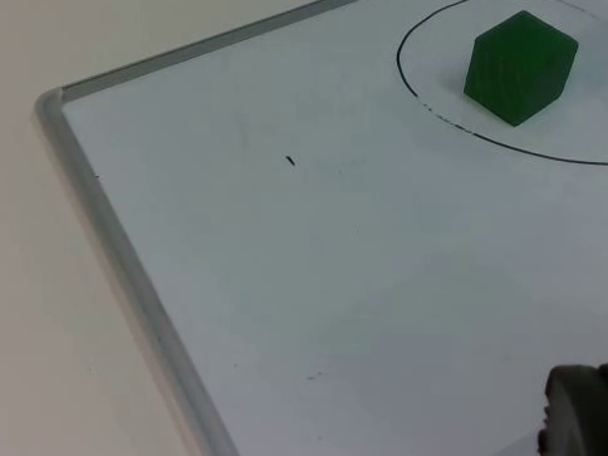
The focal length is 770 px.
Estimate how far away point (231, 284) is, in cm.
46.0
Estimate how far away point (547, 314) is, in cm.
44.4
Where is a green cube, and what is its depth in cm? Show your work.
Pixel: (519, 68)
Endpoints: (491, 110), (544, 22)
Size in the image = √((544 - 491)² + (110 - 22)²) = 103 px
Actual size ≈ 6.8 cm
Depth = focal length × actual size / size in the image = 770 × 6.8 / 103 = 50.8 cm
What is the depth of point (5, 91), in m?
0.580
